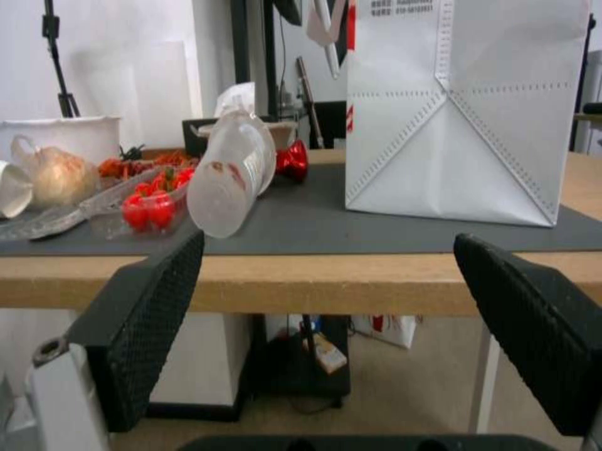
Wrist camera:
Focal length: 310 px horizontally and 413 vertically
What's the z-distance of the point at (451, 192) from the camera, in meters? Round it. About 0.29m
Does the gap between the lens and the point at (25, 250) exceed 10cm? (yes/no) Yes
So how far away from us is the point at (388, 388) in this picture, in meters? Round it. About 1.18m
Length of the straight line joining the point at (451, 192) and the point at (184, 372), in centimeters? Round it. About 103cm
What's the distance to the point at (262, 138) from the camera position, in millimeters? About 361mm
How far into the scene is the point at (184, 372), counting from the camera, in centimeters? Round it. About 106cm
